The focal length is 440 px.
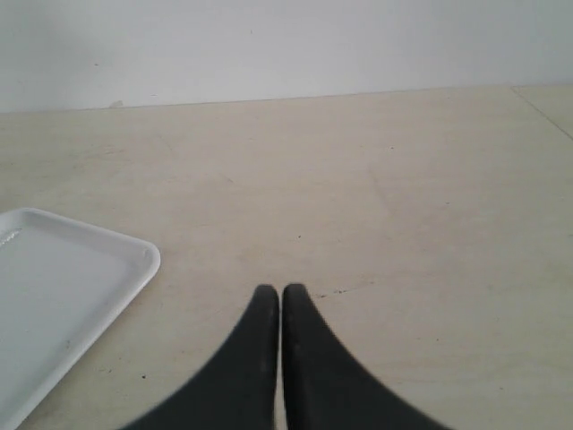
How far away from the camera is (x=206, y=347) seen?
0.31 m

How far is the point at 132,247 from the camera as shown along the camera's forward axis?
0.40 metres

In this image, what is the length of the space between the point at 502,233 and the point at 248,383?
1.237 ft

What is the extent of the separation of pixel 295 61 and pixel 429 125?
205 millimetres

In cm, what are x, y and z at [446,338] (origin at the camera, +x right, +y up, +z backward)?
(11.1, -9.8, -30.5)

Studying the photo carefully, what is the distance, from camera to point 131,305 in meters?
0.34

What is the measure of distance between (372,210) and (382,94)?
0.29 m

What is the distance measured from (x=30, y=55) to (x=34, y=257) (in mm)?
344

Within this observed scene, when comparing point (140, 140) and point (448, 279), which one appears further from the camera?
point (140, 140)

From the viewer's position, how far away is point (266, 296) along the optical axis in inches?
4.25

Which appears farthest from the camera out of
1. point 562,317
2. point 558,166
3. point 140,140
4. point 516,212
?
point 140,140

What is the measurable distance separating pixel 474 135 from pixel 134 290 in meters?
0.42

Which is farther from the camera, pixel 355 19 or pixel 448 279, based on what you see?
pixel 355 19

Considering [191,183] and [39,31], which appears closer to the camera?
[191,183]

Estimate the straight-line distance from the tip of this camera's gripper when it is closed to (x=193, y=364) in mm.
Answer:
205

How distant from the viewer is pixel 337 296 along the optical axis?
0.34 meters

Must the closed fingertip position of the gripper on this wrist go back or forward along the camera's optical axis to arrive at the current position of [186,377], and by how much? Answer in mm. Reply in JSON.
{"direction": "forward", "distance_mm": 170}

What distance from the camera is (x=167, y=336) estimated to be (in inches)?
12.51

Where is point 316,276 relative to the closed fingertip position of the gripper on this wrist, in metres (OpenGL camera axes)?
(0.026, -0.034, -0.238)

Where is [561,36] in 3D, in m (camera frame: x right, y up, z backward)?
(0.382, 0.220, -0.615)

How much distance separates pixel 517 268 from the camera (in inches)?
14.06

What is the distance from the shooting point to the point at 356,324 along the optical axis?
0.32m

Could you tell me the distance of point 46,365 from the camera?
30.2 centimetres

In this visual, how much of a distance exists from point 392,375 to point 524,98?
1.641 feet

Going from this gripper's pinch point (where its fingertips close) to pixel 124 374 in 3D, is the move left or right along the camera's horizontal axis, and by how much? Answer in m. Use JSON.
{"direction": "left", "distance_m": 0.106}

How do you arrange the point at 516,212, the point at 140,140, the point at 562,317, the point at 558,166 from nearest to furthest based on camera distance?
1. the point at 562,317
2. the point at 516,212
3. the point at 558,166
4. the point at 140,140

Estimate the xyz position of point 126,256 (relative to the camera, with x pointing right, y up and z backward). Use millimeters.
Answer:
(-139, -53, -388)
